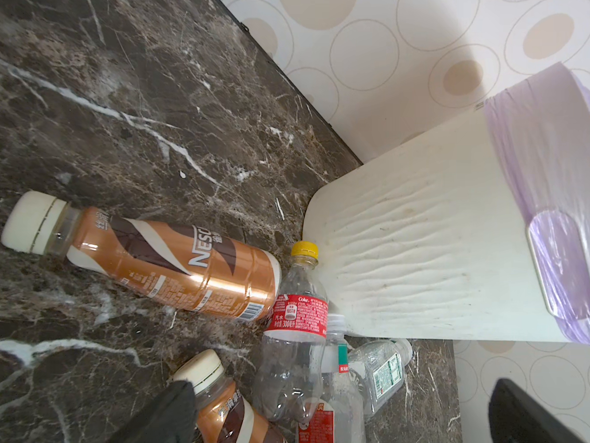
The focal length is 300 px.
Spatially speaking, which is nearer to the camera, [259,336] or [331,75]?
[259,336]

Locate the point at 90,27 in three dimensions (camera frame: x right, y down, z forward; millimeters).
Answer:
(-158, -143, 266)

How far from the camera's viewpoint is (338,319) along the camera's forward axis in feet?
1.07

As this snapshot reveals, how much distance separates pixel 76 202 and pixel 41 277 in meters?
0.05

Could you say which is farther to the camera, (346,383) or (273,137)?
(273,137)

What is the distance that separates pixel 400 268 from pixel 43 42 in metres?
0.32

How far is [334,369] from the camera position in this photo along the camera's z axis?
0.994 feet

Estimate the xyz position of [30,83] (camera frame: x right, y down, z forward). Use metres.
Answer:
(-0.172, -0.085, 0.229)

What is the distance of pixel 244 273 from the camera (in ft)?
0.77

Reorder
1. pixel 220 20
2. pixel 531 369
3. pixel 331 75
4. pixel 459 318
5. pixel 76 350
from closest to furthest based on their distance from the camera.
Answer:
1. pixel 76 350
2. pixel 459 318
3. pixel 220 20
4. pixel 331 75
5. pixel 531 369

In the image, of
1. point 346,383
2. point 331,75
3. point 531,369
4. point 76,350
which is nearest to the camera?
point 76,350

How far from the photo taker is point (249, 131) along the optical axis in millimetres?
365

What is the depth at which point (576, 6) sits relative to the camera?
1.067 ft

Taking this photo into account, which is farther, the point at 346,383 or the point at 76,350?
the point at 346,383

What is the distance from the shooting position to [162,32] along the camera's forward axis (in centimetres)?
31.3

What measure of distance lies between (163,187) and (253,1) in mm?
283

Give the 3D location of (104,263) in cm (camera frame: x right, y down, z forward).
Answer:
(-11.4, 2.5, 20.3)

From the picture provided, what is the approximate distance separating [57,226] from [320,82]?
0.41 m

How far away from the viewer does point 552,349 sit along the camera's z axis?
0.62 m

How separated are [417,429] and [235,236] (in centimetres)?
45.8

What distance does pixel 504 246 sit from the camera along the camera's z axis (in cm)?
21.5

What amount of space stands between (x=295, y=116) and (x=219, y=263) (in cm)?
28.0

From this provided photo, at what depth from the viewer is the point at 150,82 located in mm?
291
